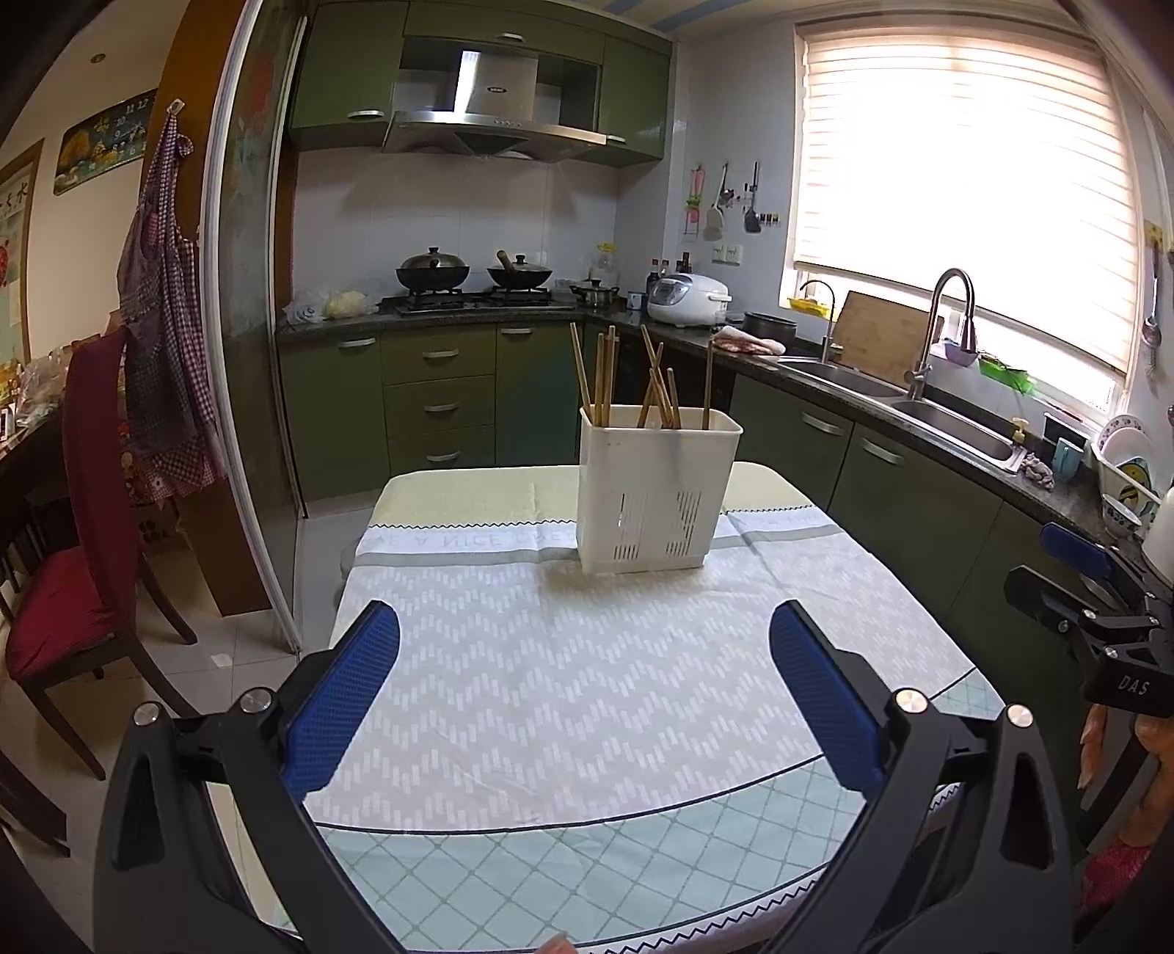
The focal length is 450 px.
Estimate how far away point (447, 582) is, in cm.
41.5
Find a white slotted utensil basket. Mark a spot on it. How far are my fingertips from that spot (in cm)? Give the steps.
Where the fingertips would meet: pixel (582, 599), depth ≈ 13.1 cm
White slotted utensil basket: pixel (650, 485), depth ≈ 39.8 cm
Forward = object depth − fingertip depth = 39.8 − 13.1 = 26.7 cm
Right of the fingertips ≈ 6.0 cm
Down from the fingertips ≈ -3.1 cm
Total distance = √(forward² + right² + down²) = √(26.7² + 6.0² + (-3.1)²) = 27.5 cm
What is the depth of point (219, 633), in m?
1.049
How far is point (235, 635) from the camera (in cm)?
106.4
